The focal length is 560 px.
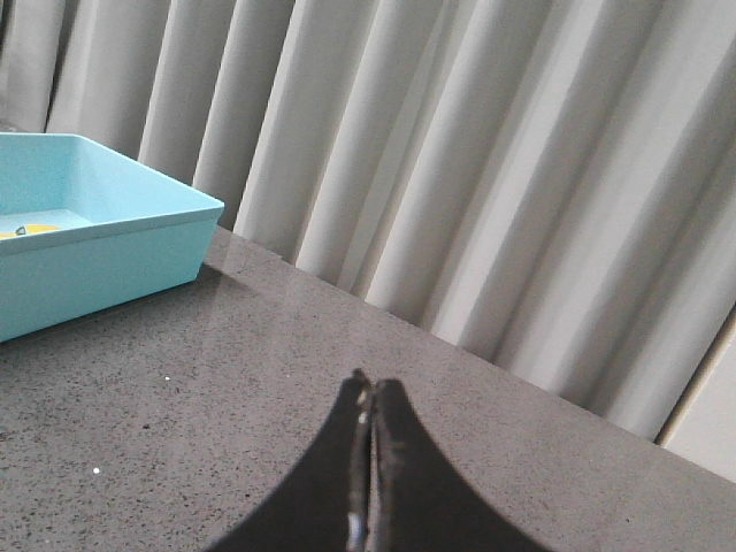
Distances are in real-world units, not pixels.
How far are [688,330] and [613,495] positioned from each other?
0.23 meters

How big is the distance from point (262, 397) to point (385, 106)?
44.4cm

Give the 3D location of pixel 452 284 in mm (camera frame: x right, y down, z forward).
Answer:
(112, 29, 780)

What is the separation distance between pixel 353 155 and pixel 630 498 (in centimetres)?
53.1

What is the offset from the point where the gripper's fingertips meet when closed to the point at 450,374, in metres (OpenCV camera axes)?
(0.095, 0.103, 0.571)

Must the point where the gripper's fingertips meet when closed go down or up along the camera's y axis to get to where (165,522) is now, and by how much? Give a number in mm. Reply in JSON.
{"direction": "down", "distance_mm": 133}

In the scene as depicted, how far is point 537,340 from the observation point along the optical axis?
2.470ft

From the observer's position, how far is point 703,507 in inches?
23.34

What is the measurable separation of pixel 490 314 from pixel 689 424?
267 millimetres

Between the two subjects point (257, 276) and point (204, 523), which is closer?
point (204, 523)

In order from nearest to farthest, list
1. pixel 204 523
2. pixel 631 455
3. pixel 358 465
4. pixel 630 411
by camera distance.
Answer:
1. pixel 358 465
2. pixel 204 523
3. pixel 631 455
4. pixel 630 411

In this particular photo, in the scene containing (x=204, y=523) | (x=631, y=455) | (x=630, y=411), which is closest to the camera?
(x=204, y=523)

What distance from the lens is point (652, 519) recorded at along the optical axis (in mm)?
545

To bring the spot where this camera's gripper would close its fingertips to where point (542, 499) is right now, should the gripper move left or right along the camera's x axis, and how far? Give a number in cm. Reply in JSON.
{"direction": "right", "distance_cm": 15.4}

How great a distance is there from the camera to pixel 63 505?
0.35m

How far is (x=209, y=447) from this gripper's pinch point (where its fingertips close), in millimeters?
358

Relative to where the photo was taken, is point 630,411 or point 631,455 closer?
point 631,455

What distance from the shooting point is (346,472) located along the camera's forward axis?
3.08 inches

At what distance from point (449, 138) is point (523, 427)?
0.36 metres

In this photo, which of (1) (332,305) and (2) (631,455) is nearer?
(2) (631,455)

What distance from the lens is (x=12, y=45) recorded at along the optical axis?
967 mm

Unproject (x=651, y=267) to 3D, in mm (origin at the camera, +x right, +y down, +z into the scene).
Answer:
(339, 4, 688)

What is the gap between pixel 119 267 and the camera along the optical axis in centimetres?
54.3

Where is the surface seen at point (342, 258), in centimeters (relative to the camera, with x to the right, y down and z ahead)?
(-4.6, -0.8, 85.6)

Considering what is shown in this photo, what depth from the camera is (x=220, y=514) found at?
380 mm

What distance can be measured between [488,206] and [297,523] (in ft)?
2.27

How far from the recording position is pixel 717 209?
25.95 inches
